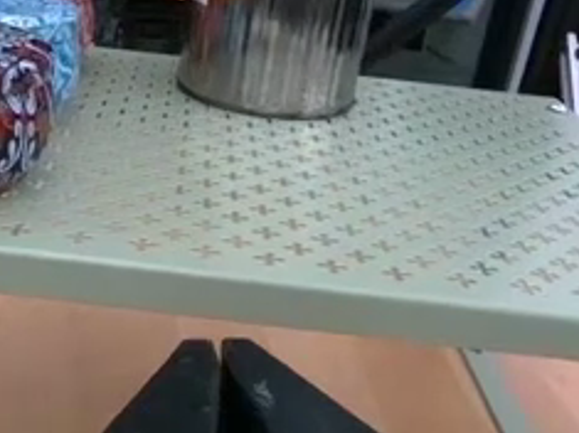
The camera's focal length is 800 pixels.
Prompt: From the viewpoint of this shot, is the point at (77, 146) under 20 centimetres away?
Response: No.

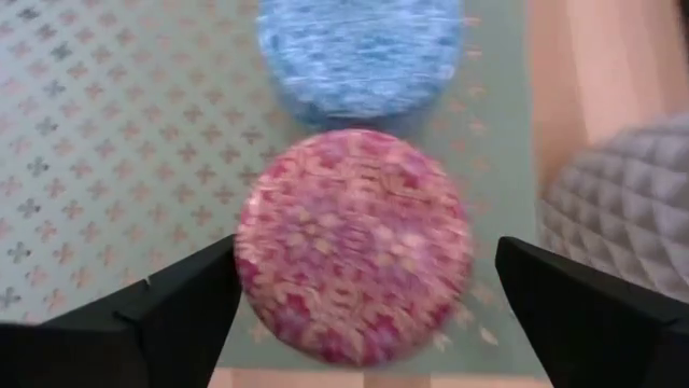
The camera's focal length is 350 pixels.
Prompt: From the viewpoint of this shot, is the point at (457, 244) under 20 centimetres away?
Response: Yes.

